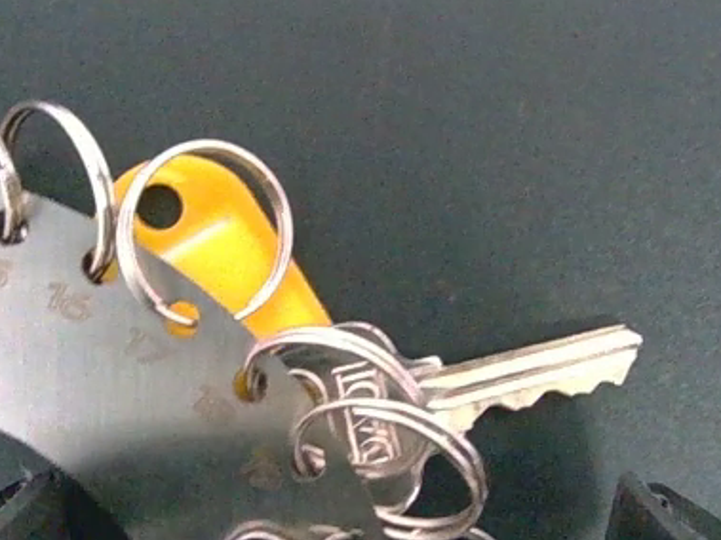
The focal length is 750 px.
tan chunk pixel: no tan chunk in this image
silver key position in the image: (531, 373)
